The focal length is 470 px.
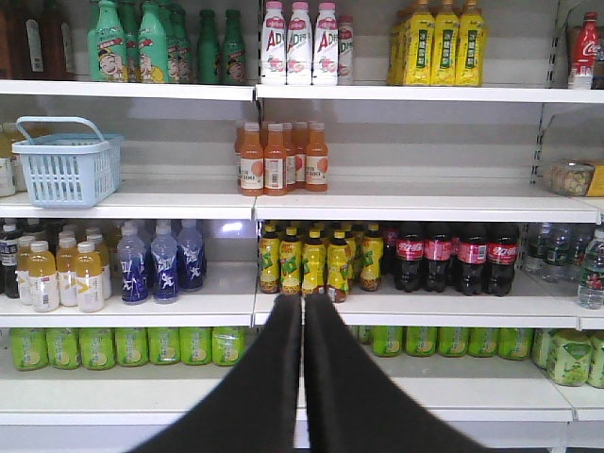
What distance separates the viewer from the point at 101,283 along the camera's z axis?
3.544 ft

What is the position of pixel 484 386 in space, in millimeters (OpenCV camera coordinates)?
(457, 429, 1160)

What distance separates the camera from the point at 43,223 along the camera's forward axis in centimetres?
138.2

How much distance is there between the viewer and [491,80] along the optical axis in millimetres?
1256

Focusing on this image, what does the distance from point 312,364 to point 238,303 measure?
1.079 meters

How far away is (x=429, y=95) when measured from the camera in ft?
3.256

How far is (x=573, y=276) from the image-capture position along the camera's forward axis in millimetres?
1489

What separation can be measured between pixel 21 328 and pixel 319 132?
1056 mm

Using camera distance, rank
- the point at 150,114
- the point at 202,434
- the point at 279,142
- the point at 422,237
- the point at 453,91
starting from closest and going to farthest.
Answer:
the point at 202,434
the point at 453,91
the point at 279,142
the point at 422,237
the point at 150,114

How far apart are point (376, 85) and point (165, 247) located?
67.2 centimetres

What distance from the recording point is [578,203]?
50.38 inches

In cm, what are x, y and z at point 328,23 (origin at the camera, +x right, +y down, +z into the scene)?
(6.3, -40.6, 100.0)

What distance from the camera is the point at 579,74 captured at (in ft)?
3.869

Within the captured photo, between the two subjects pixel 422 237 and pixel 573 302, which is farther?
pixel 573 302

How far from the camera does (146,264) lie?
3.635ft

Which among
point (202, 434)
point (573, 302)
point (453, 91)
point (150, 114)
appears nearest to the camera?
point (202, 434)

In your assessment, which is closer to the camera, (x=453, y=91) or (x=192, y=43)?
(x=453, y=91)

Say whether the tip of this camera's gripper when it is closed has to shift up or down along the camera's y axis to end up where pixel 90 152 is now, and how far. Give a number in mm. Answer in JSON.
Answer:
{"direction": "up", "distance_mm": 153}

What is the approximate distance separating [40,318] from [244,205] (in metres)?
0.670

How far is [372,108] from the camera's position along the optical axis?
4.134ft

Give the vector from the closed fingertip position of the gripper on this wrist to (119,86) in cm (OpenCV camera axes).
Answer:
(-36.3, -28.6, 82.7)

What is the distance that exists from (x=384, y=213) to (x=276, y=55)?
0.418m

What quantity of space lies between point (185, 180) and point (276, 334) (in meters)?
1.231

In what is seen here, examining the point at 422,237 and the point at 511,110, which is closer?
the point at 422,237

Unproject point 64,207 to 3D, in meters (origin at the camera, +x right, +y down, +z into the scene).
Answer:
(-0.571, -0.014, 1.144)

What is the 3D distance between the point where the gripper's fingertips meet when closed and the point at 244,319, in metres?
1.001

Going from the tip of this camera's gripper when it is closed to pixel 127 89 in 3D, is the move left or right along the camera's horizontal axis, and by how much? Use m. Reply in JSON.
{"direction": "left", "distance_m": 0.346}
